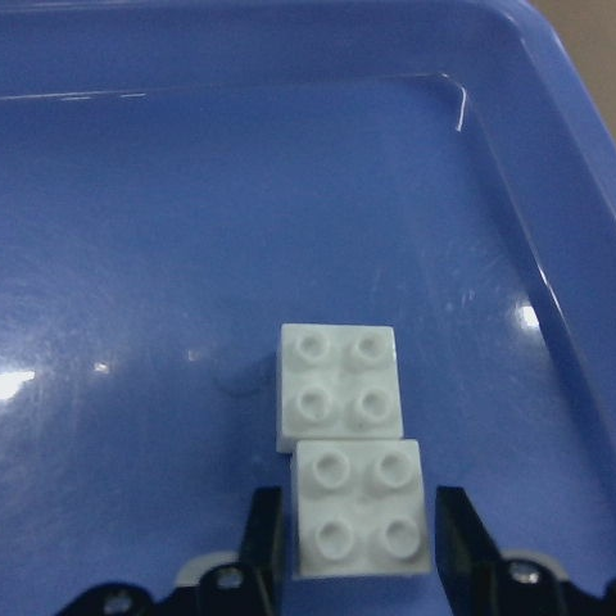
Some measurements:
Input: Would the gripper have to move left or right to meet the blue tray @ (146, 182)? Return JSON.
Output: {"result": "left"}
Input: To point the jaws dead-on at the block @ (336, 379), how much should they move horizontally and vertically in the end effector's frame (meters)? Round it. Return JSON. Count right and down as positive.
Output: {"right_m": -0.01, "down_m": -0.04}
Input: What vertical jog, in the tool frame, puts the fingertips in line with the blue tray (meters)? Round it. Return JSON. Positive means down.
Output: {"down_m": -0.10}
Input: How far does the hand have to reach forward to get level with the blue tray (meters)? Round it. Return JSON.
Output: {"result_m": 0.05}
